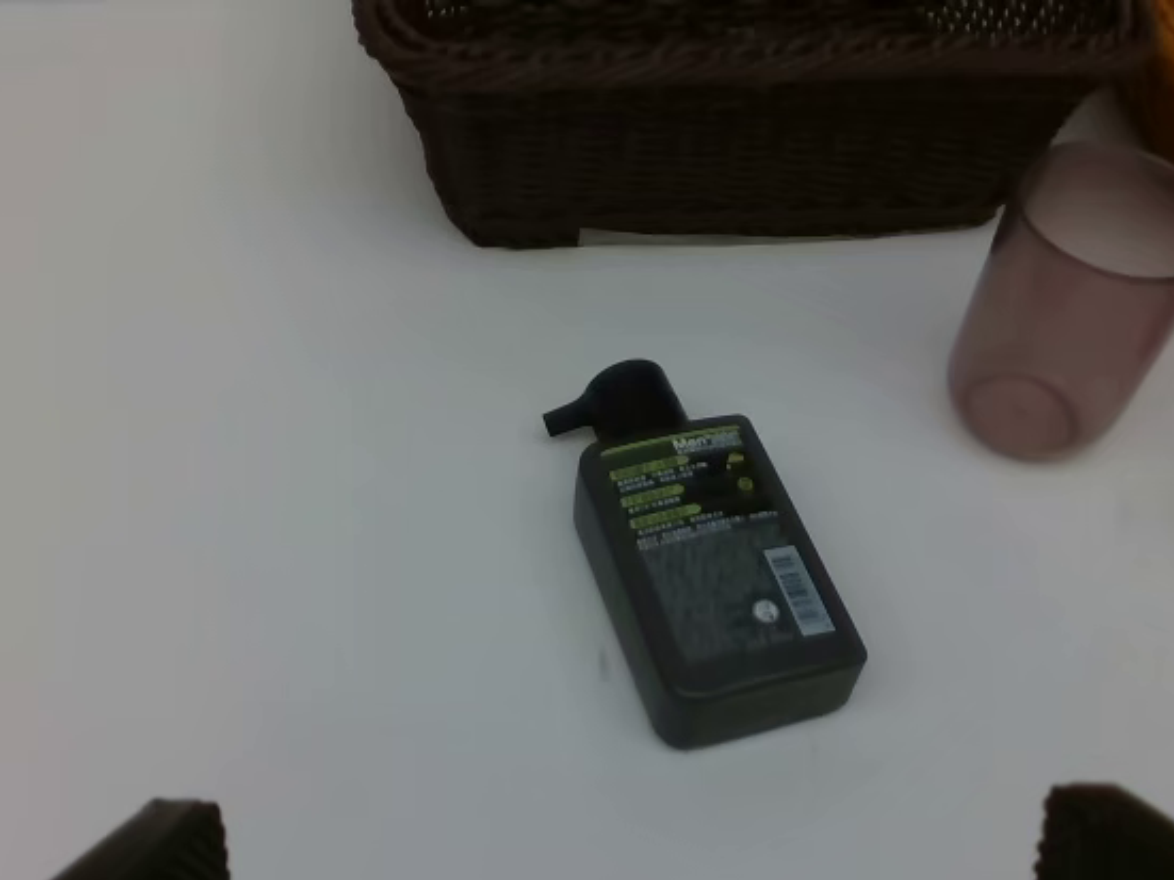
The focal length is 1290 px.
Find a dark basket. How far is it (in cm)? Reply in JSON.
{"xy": [755, 152], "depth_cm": 49.6}
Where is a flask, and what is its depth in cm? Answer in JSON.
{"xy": [712, 574], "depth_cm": 39.6}
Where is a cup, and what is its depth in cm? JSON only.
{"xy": [1081, 297], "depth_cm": 41.0}
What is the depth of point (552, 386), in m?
0.491
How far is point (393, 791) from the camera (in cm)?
38.6
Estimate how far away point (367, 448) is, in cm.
46.7
